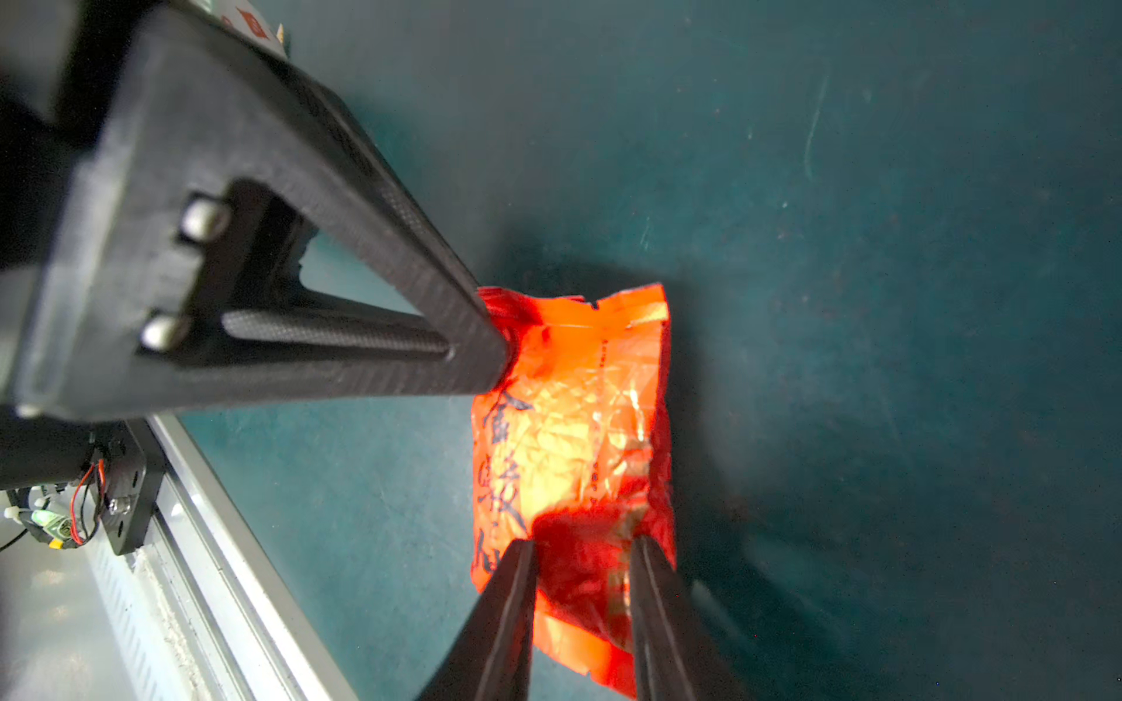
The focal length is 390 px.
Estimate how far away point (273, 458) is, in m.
0.21
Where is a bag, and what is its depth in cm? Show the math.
Position in the image: (570, 427)
Endpoints: (474, 491), (669, 491)
Size in pixels = 669 - 474 = 195 px
Real size ≈ 5.2 cm
Distance = focal length * real size / size in pixels = 390 * 5.2 / 195 = 10.4 cm
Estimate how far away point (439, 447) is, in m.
0.16
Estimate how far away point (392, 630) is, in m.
0.16
